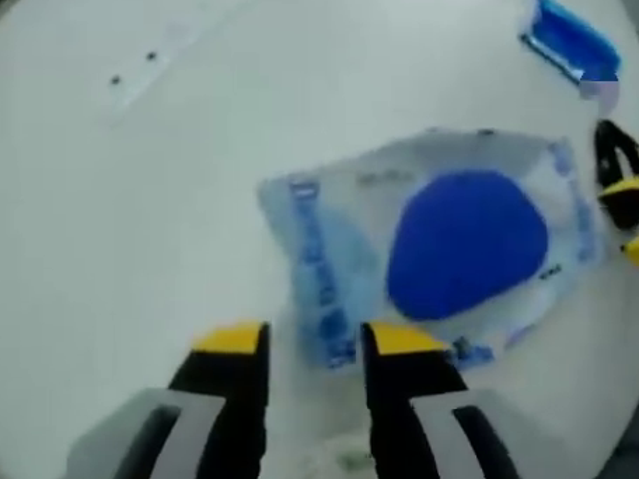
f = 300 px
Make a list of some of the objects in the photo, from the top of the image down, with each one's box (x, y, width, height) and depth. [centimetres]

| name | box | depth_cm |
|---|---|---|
| blue plastic packet | [258, 130, 346, 238] | 14.2 |
| dark blue round object | [387, 171, 161, 150] | 14.2 |

